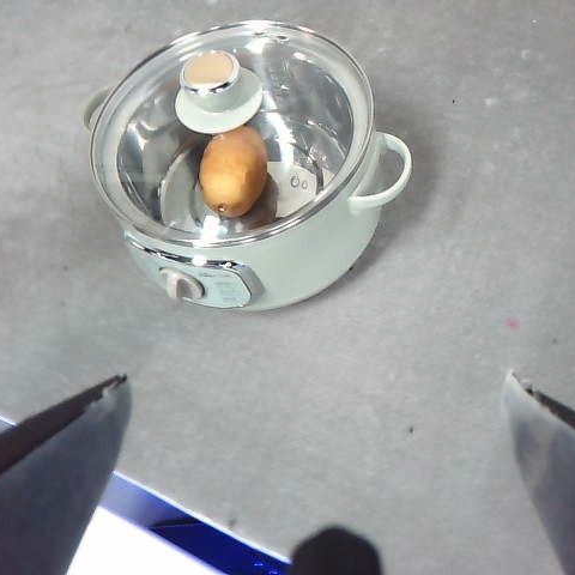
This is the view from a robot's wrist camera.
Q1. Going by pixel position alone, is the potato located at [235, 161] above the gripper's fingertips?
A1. yes

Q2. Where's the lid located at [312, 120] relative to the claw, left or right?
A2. left

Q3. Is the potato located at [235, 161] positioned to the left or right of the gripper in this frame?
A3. left

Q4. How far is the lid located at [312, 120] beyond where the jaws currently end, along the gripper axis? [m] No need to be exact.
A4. roughly 0.43 m

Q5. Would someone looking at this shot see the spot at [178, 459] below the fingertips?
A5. yes

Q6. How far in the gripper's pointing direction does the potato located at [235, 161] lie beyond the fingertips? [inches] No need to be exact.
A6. roughly 14 in

